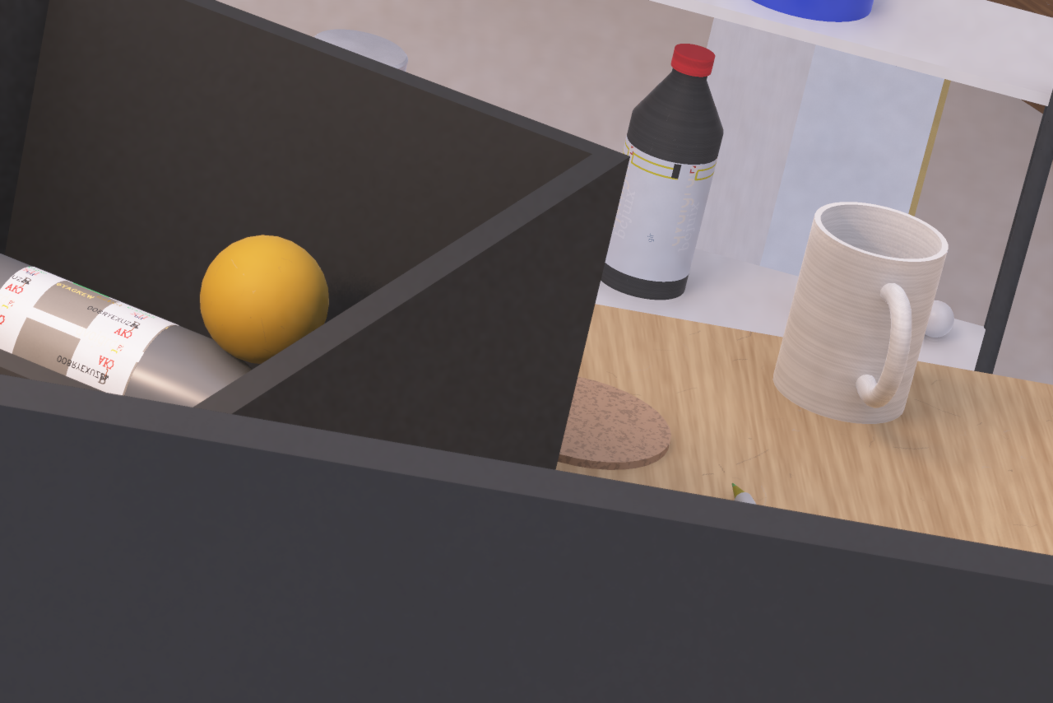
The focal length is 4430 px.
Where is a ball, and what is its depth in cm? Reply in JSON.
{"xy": [262, 297], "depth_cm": 190.3}
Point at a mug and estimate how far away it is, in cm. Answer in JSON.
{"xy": [860, 312], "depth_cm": 213.0}
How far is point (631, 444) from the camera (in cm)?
207.0
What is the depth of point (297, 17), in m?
5.04
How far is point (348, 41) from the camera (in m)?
3.27
